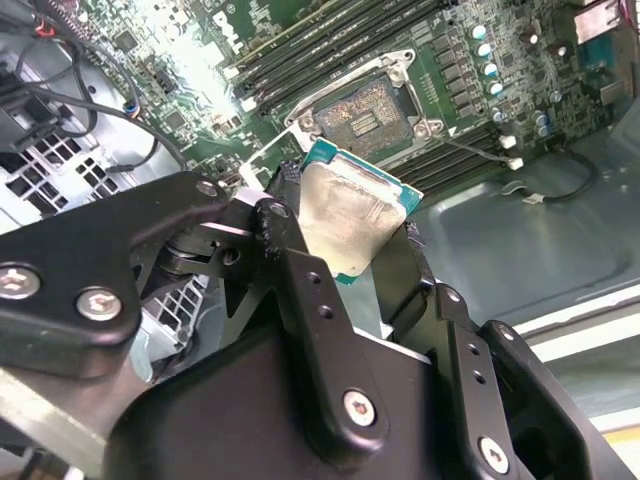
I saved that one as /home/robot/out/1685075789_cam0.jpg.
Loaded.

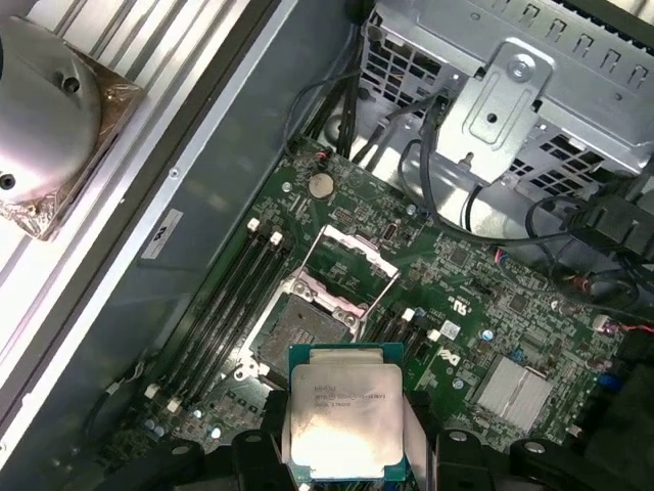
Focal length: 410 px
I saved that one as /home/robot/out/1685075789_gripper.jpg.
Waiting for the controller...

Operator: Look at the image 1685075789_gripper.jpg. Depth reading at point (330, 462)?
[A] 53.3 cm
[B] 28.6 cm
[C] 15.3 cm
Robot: C
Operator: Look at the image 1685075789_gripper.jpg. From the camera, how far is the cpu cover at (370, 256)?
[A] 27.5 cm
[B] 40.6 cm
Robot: A
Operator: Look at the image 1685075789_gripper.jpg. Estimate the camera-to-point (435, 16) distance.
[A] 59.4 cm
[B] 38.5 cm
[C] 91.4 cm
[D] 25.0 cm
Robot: D
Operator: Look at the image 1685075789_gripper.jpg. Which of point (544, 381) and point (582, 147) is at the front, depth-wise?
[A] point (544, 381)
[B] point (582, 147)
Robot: B
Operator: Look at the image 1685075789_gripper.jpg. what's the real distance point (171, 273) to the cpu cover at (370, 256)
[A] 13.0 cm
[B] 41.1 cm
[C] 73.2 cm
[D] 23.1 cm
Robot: A
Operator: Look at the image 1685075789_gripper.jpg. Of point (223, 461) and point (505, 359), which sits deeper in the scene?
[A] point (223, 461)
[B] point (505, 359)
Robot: B
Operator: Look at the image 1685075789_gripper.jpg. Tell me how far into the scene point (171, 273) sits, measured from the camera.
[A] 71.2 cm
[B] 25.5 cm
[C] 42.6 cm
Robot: B
